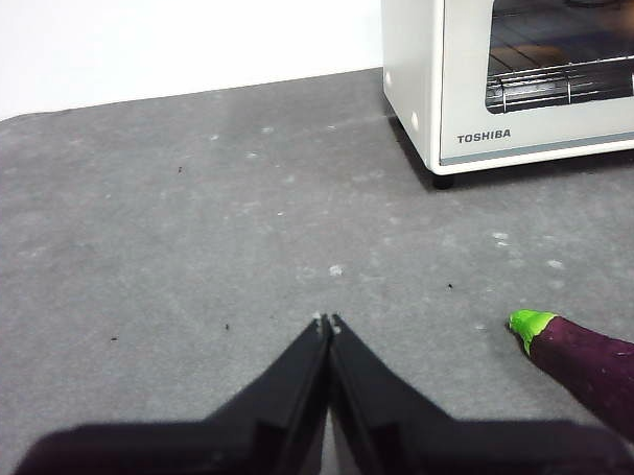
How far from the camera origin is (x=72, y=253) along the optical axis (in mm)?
399

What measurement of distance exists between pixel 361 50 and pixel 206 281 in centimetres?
51.3

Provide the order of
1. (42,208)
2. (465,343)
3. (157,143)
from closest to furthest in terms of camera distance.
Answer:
1. (465,343)
2. (42,208)
3. (157,143)

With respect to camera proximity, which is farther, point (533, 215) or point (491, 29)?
point (533, 215)

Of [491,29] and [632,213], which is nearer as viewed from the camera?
[491,29]

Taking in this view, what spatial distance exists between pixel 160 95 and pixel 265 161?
0.322 meters

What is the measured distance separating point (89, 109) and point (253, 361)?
1.990 ft

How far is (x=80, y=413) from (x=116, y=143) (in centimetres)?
41.1

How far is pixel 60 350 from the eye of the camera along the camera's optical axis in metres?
0.308

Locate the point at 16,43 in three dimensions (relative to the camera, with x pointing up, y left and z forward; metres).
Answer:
(0.272, 0.421, 0.672)

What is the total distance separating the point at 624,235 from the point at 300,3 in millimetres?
536

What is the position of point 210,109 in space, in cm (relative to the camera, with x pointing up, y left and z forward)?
(18.0, 14.8, 66.6)

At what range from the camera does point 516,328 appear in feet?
0.865

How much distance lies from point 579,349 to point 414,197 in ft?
0.672

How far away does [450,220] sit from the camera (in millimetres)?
371

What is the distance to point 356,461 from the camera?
0.279ft

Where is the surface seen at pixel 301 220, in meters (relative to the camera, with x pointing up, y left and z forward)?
(0.014, 0.013, 0.399)

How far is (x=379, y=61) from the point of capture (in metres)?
0.733

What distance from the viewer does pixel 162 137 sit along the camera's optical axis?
59.4 centimetres

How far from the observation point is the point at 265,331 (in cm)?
29.9

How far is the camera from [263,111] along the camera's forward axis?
0.631 m

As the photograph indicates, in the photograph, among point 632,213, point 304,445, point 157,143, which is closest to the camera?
point 304,445

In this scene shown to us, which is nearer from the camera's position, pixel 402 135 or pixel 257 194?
pixel 257 194
